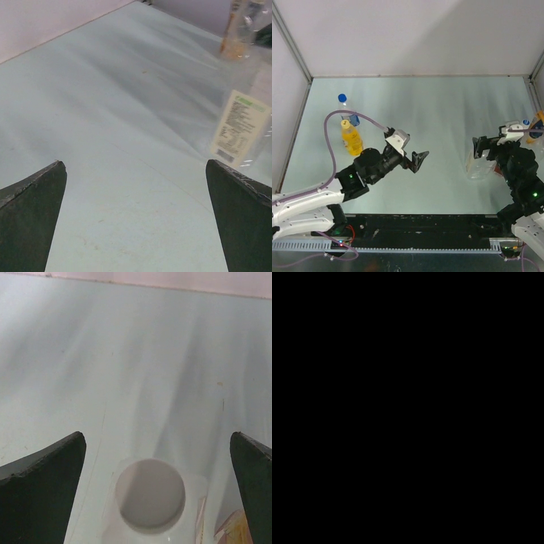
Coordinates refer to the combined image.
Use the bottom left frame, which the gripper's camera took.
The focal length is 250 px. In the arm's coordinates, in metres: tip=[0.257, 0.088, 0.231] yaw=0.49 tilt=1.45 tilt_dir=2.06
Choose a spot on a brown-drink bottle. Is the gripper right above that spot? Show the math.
Brown-drink bottle: at (234, 531)
Going straight down, the gripper lands at: (165, 507)
Error right in the image: about 0.068 m
Error up in the image: about -0.040 m
Image right, in the arm's axes = (cos(yaw), sin(yaw)) = (cos(0.49), sin(0.49)) = (0.882, 0.471)
Image up, in the arm's axes = (-sin(yaw), cos(yaw)) = (-0.471, 0.882)
Move = error right * image right + error up * image up = 0.068 * (0.882, 0.471) + (-0.040) * (-0.471, 0.882) = (0.079, -0.003) m
Target = tip + move = (0.257, 0.088) + (0.079, -0.003) = (0.336, 0.085) m
Distance to move = sqrt(0.079^2 + (-0.003)^2) = 0.079 m
Lined up (within 0.02 m)? 0.079 >= 0.02, so no
